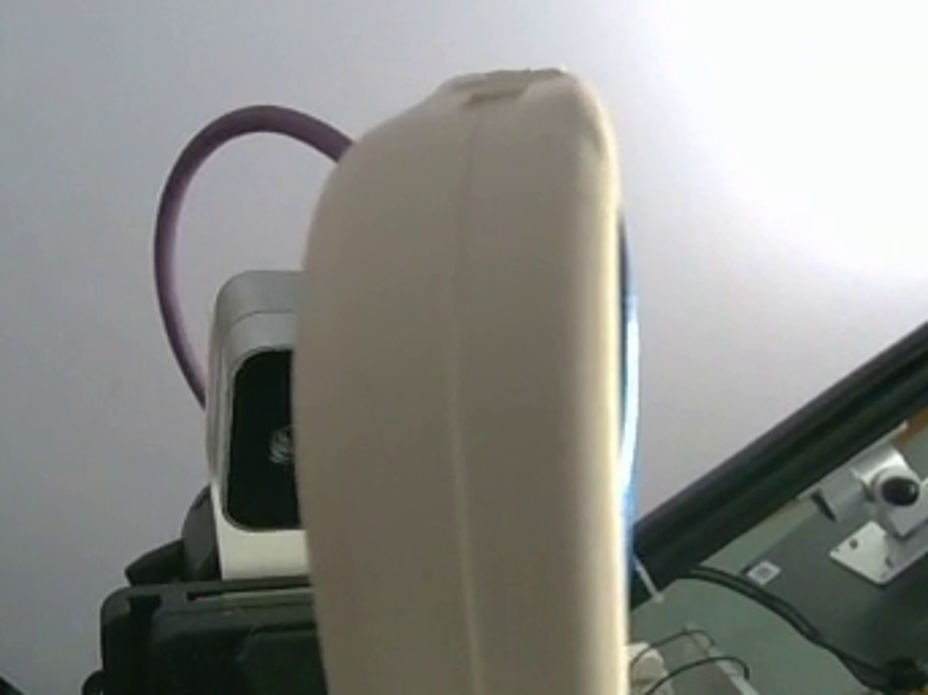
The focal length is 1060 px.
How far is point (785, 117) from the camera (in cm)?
66.6
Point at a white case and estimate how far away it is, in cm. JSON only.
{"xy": [461, 298], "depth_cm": 5.0}
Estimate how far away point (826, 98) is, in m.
0.67
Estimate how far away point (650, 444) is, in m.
0.76
